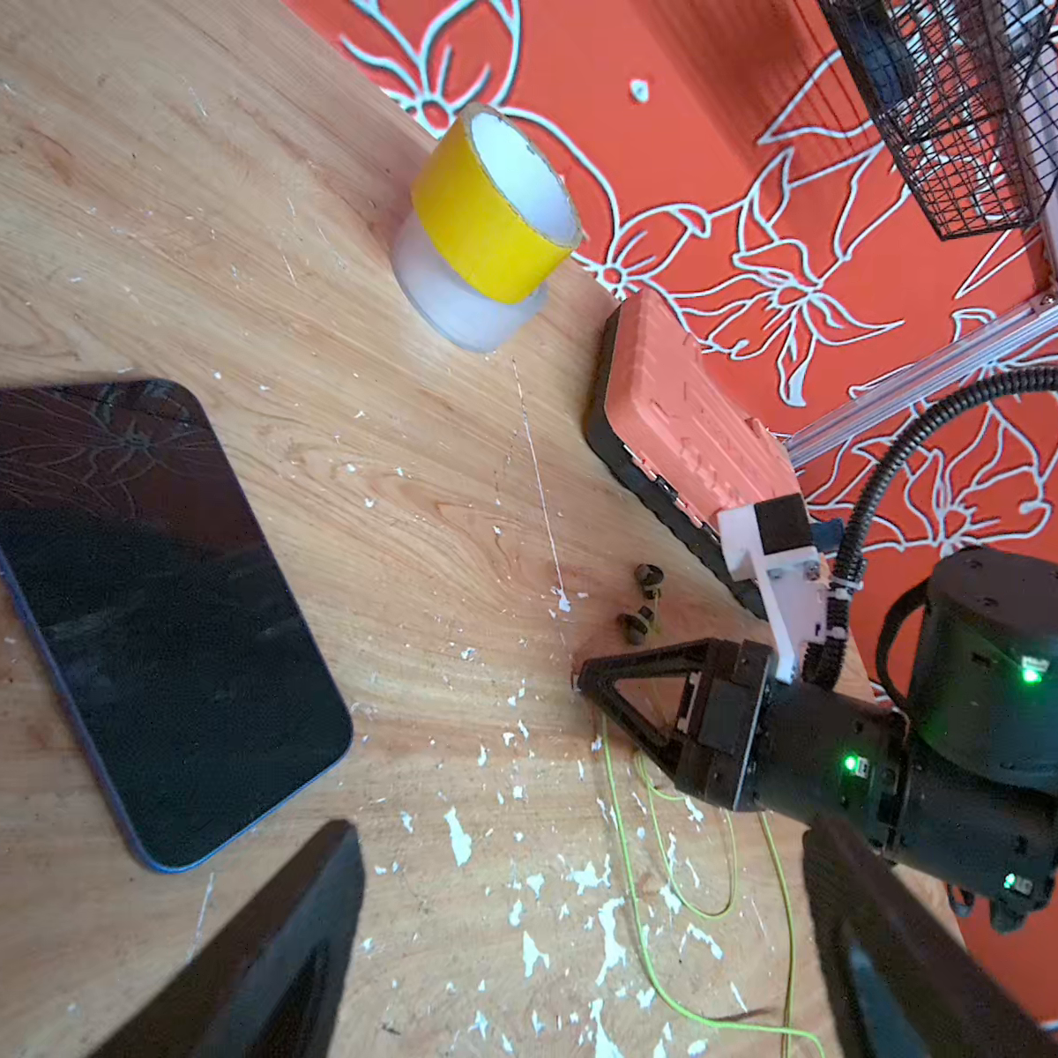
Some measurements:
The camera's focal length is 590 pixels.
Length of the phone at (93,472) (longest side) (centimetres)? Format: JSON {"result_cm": 14.9}
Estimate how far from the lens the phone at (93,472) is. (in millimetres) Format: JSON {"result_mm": 194}
